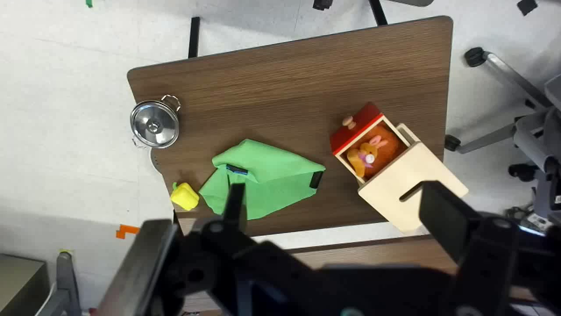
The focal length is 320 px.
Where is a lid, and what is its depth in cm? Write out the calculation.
Position in the image: (154, 122)
Endpoints: (130, 124), (178, 124)
Size in the image = 178 − 130 = 48 px
Physical size ≈ 9.0 cm
Depth = focal length × physical size ÷ size in the image = 320 × 9.0 ÷ 48 = 60.0 cm
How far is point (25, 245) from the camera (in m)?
1.735
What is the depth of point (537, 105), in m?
1.225
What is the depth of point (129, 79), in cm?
64.2
